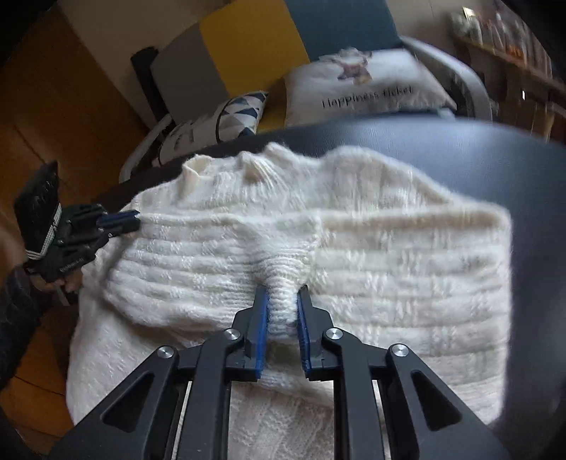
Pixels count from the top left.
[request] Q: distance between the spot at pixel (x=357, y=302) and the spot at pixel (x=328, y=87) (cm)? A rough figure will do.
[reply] Around 62 centimeters
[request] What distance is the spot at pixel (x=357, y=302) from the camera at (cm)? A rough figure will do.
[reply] Around 11 centimeters
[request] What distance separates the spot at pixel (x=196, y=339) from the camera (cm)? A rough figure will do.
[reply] Around 14 centimeters
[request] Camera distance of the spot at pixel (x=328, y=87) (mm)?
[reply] Around 507 millimeters
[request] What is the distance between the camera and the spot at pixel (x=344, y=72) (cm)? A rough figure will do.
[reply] Around 49 centimeters
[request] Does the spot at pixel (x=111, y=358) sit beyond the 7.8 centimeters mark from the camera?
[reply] Yes
